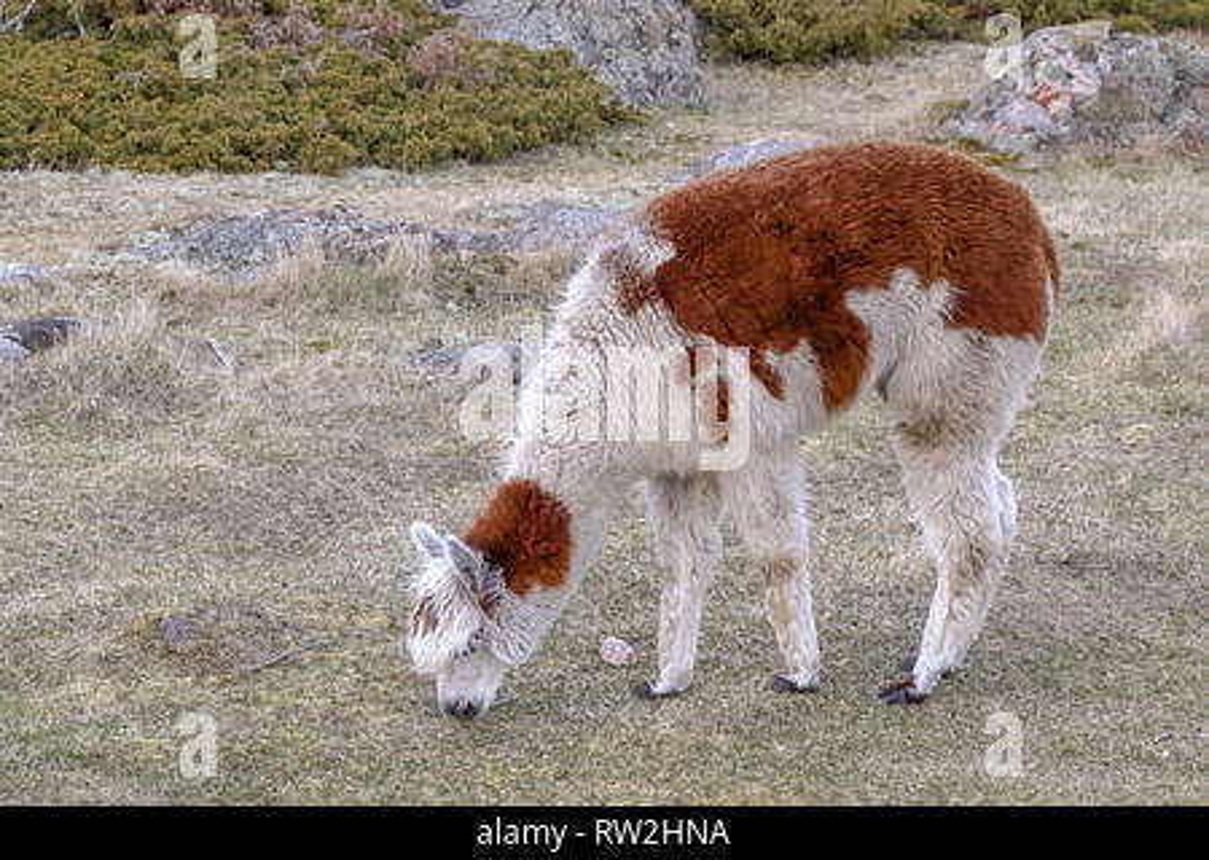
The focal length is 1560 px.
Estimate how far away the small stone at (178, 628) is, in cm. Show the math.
Edges: (175, 611), (175, 650)
Actual size ≈ 18.5 cm
Size in pixels = 650 − 611 = 39 px
Depth = focal length × actual size ÷ size in pixels = 1560 × 18.5 ÷ 39 = 740.0 cm
